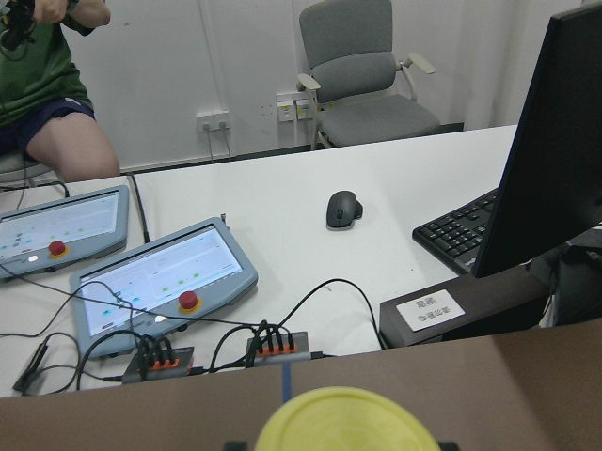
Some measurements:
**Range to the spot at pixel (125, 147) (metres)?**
2.41m

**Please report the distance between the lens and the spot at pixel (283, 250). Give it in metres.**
0.84m

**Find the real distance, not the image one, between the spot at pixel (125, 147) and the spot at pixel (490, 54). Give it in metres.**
1.91m

